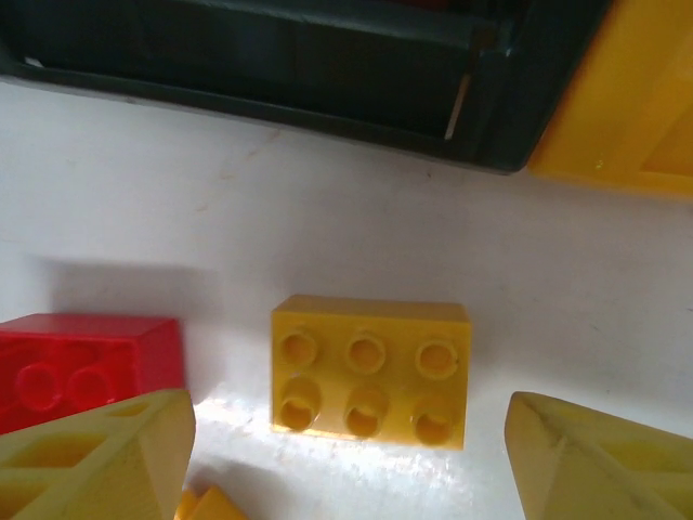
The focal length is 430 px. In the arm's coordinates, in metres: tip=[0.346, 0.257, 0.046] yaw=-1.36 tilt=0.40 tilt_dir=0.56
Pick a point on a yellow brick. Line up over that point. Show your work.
Yellow brick: pixel (366, 368)
Going straight down, the gripper lands at: (355, 396)
Gap right in the picture ~ 0.003 m
Gap up in the picture ~ 0.008 m
Picture right, in the arm's axes = (cos(yaw), sin(yaw)) = (cos(-1.36), sin(-1.36)) = (0.209, -0.978)
Picture up, in the arm's axes = (-sin(yaw), cos(yaw)) = (0.978, 0.209)
Move = gap right * picture right + gap up * picture up = 0.003 * (0.209, -0.978) + 0.008 * (0.978, 0.209) = (0.008, -0.001) m
Goal = tip + move = (0.346, 0.257) + (0.008, -0.001) = (0.354, 0.256) m
Length of the move = sqrt(0.008**2 + (-0.001)**2) = 0.008 m
Already lined up (within 0.02 m)? 0.008 < 0.02, so yes
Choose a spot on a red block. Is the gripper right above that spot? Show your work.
Red block: pixel (66, 363)
Going straight down, the gripper lands at: (355, 396)
Gap right in the picture ~ -0.078 m
Gap up in the picture ~ 0.003 m
Picture right, in the arm's axes = (cos(yaw), sin(yaw)) = (cos(-1.36), sin(-1.36)) = (0.209, -0.978)
Picture up, in the arm's axes = (-sin(yaw), cos(yaw)) = (0.978, 0.209)
Move = gap right * picture right + gap up * picture up = -0.078 * (0.209, -0.978) + 0.003 * (0.978, 0.209) = (-0.013, 0.077) m
Goal = tip + move = (0.346, 0.257) + (-0.013, 0.077) = (0.333, 0.334) m
Length of the move = sqrt((-0.013)**2 + 0.077**2) = 0.078 m
Lined up (within 0.02 m)? 0.078 >= 0.02, so no
